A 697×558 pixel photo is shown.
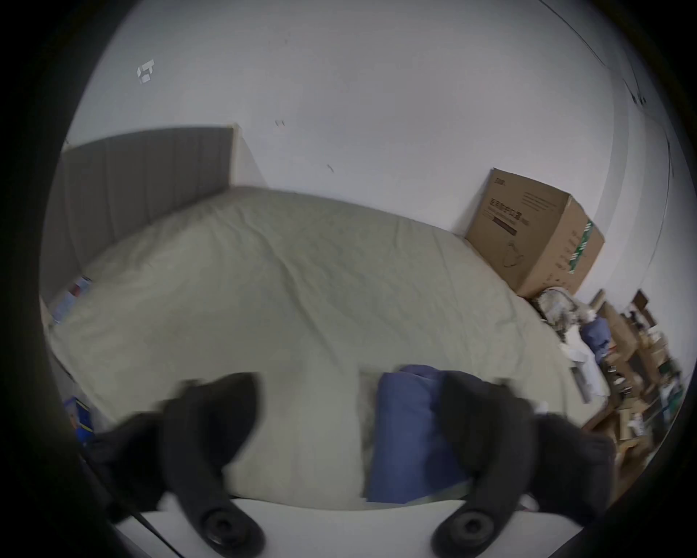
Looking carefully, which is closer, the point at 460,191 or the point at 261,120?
the point at 261,120

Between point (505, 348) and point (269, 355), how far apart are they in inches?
21.02

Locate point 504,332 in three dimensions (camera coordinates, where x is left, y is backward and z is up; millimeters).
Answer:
(-430, -454, -147)

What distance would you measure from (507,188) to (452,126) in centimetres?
44.7

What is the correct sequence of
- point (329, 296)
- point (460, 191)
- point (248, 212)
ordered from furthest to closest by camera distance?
1. point (460, 191)
2. point (248, 212)
3. point (329, 296)

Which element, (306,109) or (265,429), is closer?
(265,429)

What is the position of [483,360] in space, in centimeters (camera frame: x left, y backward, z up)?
(-28.9, -36.0, -17.3)

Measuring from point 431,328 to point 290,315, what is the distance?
0.29 meters

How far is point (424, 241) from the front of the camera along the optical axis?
0.86 metres

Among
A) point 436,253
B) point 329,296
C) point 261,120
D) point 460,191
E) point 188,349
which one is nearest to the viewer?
point 188,349

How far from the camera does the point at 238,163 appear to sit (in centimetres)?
97.6

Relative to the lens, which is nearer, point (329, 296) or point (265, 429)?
point (265, 429)

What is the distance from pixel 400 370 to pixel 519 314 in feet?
1.89

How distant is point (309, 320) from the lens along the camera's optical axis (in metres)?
0.35

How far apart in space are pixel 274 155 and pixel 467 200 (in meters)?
1.16

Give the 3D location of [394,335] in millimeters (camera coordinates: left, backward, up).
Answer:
(-86, -371, -104)

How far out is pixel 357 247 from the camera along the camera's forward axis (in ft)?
2.08

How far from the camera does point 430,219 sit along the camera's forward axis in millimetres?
1147

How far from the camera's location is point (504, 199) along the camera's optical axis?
2.742 feet

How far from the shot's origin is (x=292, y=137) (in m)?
0.91

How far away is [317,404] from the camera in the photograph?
235 mm

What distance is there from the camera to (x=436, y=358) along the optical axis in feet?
1.12

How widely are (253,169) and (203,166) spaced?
342mm
